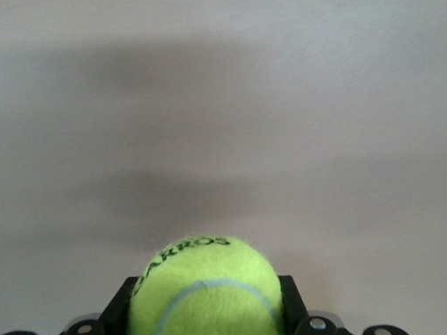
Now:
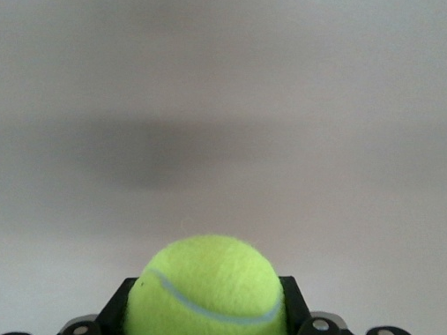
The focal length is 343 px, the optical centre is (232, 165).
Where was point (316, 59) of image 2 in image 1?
[318, 269]
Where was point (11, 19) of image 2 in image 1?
[16, 251]
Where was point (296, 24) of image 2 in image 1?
[296, 242]
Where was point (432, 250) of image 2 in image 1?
out of view
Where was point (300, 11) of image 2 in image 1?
[299, 233]
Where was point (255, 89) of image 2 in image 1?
hidden
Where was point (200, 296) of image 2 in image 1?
moved
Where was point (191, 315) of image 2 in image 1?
moved
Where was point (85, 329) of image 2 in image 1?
on the gripper
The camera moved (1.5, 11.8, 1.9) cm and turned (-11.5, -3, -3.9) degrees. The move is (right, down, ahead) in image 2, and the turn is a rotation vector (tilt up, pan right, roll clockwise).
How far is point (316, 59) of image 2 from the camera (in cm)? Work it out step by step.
Match in image 1: (318, 269)
Lens distortion: small
Without the rotation = (318, 269) rotated by (11.5, 3, 3.9) degrees = (329, 204)
Parallax in y = 204 − 59 = 145 px
Pixels from centre = 204 − 165 = 39 px
Depth = (focal length × move down − pixels from centre × move ahead) / parallax = (343 × 11.8 − 39 × 1.9) / 145 = (4047.4 − 74.1) / 145 = 3973.3 / 145 = 27.4 cm
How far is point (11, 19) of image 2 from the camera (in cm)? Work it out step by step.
Match in image 1: (16, 251)
Lens distortion: small
Without the rotation = (16, 251) rotated by (11.5, 3, 3.9) degrees = (42, 166)
Parallax in y = 166 − 19 = 147 px
Pixels from centre = 166 − 165 = 1 px
Depth = (focal length × move down − pixels from centre × move ahead) / parallax = (343 × 11.8 − 1 × 1.9) / 147 = (4047.4 − 1.9) / 147 = 4045.5 / 147 = 27.5 cm
